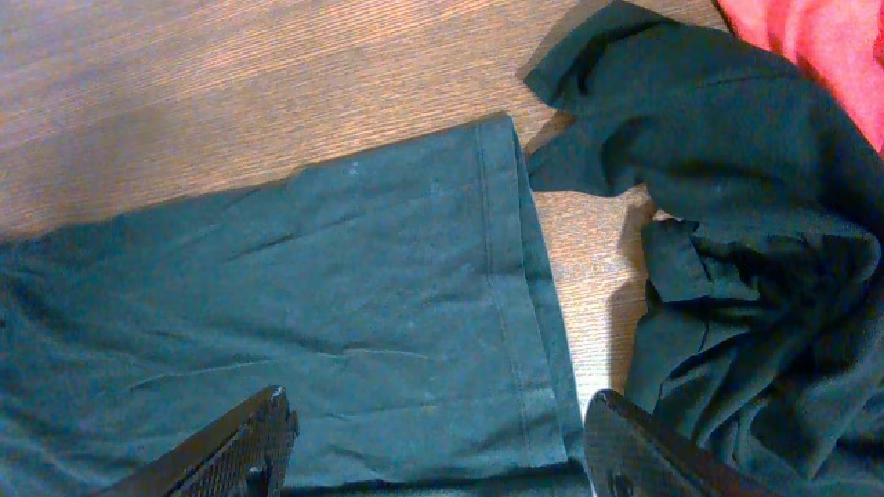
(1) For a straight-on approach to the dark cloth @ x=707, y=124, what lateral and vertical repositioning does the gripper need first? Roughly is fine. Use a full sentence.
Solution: The lateral and vertical move bringing the gripper in line with the dark cloth @ x=707, y=124 is 15cm right and 3cm up.
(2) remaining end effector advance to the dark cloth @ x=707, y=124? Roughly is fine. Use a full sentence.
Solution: The approach-axis offset between the TCP and the dark cloth @ x=707, y=124 is 19cm.
